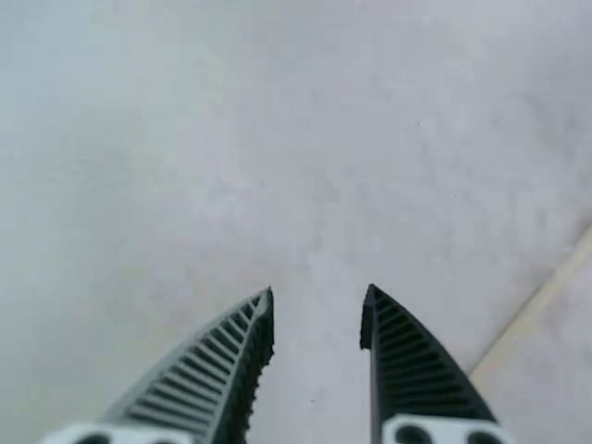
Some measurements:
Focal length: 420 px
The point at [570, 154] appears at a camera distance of 7.0 inches.
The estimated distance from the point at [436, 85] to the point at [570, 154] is 2.5 inches.
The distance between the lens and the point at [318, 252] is 7.3 inches.
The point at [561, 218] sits 6.8 inches from the camera.
